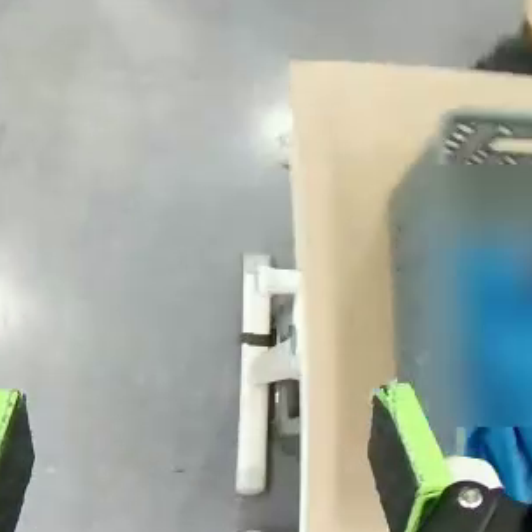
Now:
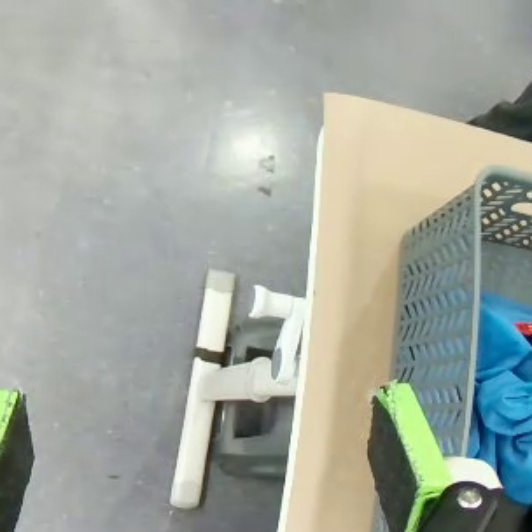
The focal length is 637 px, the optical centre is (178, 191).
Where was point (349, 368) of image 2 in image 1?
[349, 337]
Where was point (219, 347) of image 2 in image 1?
[265, 329]
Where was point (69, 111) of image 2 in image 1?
[82, 121]
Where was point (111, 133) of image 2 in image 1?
[127, 136]
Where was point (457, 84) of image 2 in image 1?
[466, 27]
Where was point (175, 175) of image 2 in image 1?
[197, 167]
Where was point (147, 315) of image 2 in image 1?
[190, 309]
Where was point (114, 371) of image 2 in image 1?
[165, 369]
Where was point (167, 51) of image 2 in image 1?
[169, 46]
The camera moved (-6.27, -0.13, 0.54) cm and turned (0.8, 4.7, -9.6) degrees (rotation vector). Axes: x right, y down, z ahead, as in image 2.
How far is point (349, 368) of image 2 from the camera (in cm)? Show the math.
In image 1: (349, 337)
Lens distortion: too large to triangulate
Depth ≈ 48.1 cm
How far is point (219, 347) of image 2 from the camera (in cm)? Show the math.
In image 1: (265, 329)
Lens distortion: small
Corrected for the turn = (265, 329) rotated by (-0.8, -4.7, 9.6) degrees = (188, 346)
Parallax in x = 188 − 219 = -31 px
Pixels from centre = 188 − 178 = 10 px
Depth = (focal length × move right − pixels from centre × move ahead) ÷ parallax = (637 × (-6.27) − 10 × 0.54) ÷ (-31) = (-3993.99 − 5.4) ÷ (-31) = -3999.39 ÷ (-31) = 129.0 cm
